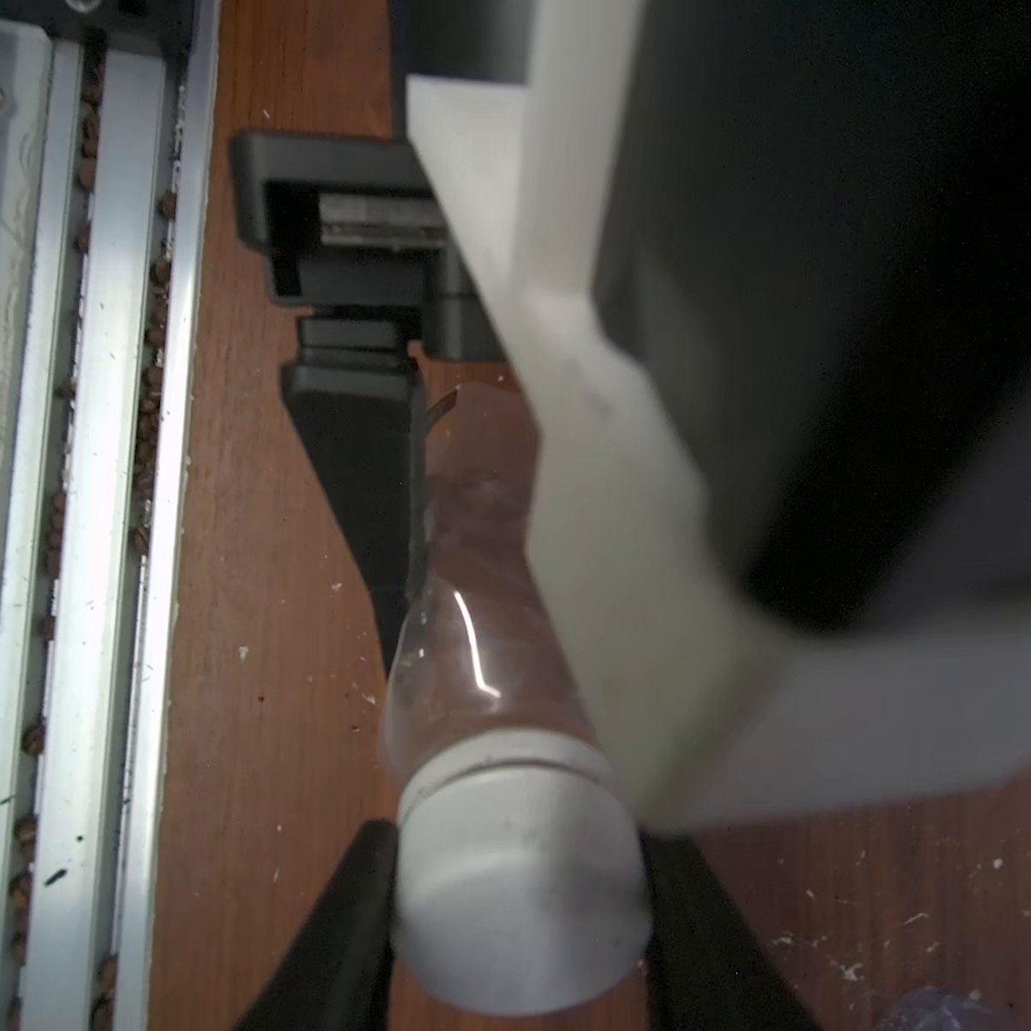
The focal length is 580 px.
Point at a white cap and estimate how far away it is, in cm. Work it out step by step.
Location: (521, 921)
Edge pixels: (397, 872), (643, 872)
Span in pixels = 643 - 397 = 246 px
Physical span ≈ 3.4 cm
Distance from the camera = focal length · physical span / span in pixels = 580 · 3.4 / 246 = 8.0 cm
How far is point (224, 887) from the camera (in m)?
0.22
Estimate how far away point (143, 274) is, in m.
0.23
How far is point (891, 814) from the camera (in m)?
0.28
